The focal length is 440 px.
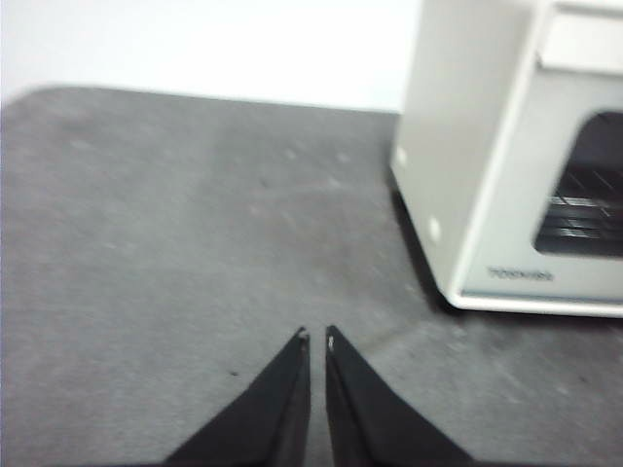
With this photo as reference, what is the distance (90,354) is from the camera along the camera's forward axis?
26.2 centimetres

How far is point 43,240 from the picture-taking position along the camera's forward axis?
0.351 m

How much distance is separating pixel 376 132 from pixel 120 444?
19.95 inches

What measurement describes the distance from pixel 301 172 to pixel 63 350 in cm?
30.2

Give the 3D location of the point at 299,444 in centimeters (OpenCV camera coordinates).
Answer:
(-0.4, 4.6, 9.8)

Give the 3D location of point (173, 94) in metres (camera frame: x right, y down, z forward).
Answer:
(-0.223, -0.214, 0.681)

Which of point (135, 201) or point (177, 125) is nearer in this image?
point (135, 201)

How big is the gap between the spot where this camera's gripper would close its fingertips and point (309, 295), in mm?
201

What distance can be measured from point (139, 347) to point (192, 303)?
0.047m

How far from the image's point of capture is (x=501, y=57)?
8.73 inches

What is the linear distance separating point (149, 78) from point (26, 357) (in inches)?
20.28

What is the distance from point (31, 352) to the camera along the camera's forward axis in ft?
0.853

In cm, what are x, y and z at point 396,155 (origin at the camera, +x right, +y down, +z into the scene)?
(7.7, -7.8, 43.5)

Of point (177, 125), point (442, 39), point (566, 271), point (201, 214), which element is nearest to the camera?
point (566, 271)

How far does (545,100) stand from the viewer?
21.5cm

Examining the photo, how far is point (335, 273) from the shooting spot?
1.139 ft

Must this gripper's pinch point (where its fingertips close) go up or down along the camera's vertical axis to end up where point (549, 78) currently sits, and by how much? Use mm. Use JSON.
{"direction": "up", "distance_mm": 103}

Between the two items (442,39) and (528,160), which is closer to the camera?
(528,160)

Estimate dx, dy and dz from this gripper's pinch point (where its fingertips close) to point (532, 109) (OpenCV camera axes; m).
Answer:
(0.103, -0.091, 0.094)

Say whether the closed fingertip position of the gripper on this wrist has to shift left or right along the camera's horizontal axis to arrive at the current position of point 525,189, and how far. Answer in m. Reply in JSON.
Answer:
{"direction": "right", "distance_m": 0.112}

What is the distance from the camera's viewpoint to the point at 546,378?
10.90 inches

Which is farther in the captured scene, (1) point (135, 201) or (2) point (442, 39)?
(1) point (135, 201)

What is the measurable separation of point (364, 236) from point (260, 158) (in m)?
0.190

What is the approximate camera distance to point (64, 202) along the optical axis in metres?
0.399

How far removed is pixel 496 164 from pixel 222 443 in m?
0.208

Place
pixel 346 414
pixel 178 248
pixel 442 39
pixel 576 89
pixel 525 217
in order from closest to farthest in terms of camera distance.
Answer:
pixel 346 414
pixel 576 89
pixel 525 217
pixel 442 39
pixel 178 248

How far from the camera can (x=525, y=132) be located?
224 millimetres
